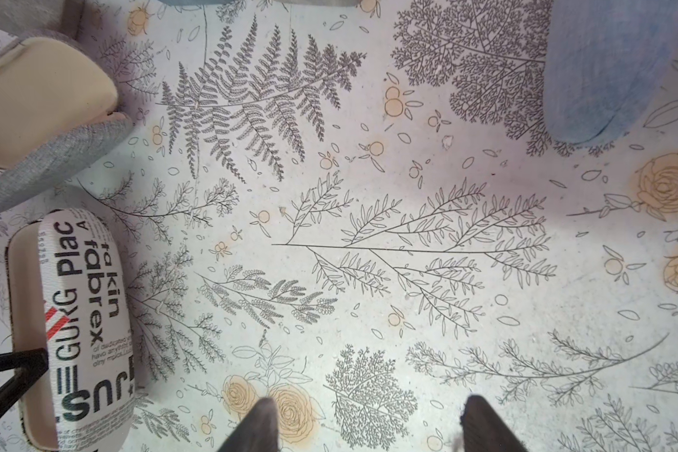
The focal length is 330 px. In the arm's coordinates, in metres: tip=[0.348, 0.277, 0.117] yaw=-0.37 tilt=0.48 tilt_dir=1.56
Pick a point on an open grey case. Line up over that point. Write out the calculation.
Open grey case: pixel (26, 107)
Going straight down, the gripper lands at: (402, 321)
Offset right in the image ≈ -0.271 m
Offset up in the image ≈ 0.133 m
Image right, in the arm's axes = (cos(yaw), sin(yaw)) = (cos(-0.37), sin(-0.37)) = (0.932, -0.362)
Image up, in the arm's axes = (-sin(yaw), cos(yaw)) = (0.362, 0.932)
Move = offset right × image right + offset up × image up = -0.271 × (0.932, -0.362) + 0.133 × (0.362, 0.932) = (-0.204, 0.222) m
New position = tip + move = (0.348, 0.277) + (-0.204, 0.222) = (0.144, 0.499) m
Length of the move = √((-0.204)² + 0.222²) = 0.301 m
Already lined up (within 0.02 m)? 0.301 ≥ 0.02, so no
